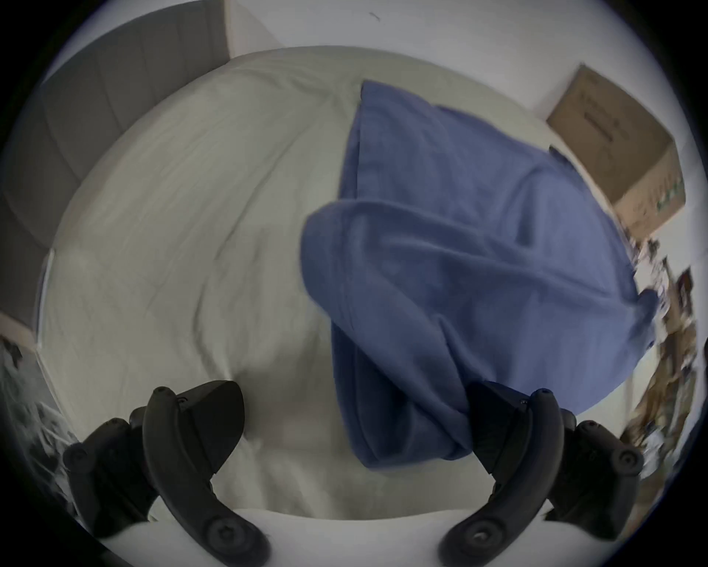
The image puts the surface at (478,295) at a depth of 14 centimeters.
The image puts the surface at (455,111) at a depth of 20 centimeters.
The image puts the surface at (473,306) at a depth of 14 centimeters.
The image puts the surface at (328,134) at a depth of 15 centimeters.
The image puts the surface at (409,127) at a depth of 16 centimeters.
